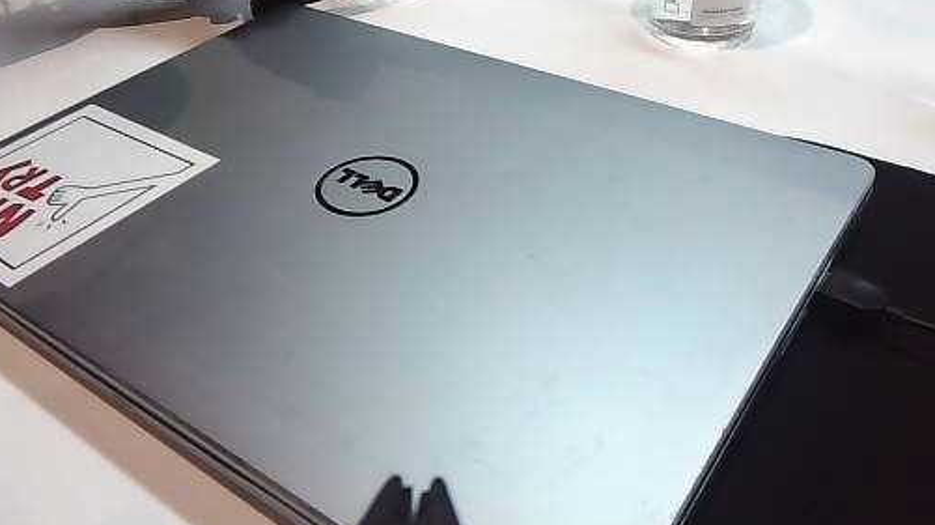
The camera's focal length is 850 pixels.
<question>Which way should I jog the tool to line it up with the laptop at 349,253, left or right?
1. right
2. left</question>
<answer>2</answer>
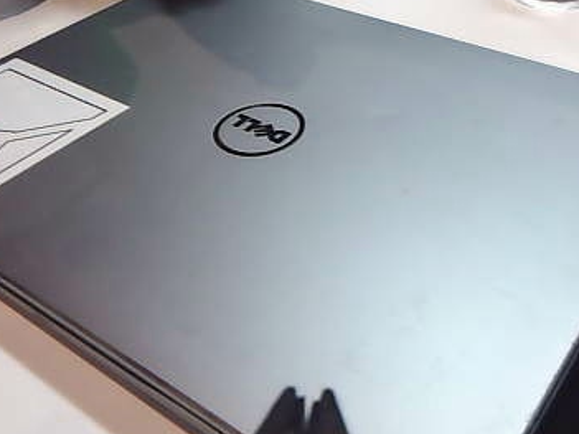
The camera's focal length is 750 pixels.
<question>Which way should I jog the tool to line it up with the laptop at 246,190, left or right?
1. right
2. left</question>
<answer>2</answer>
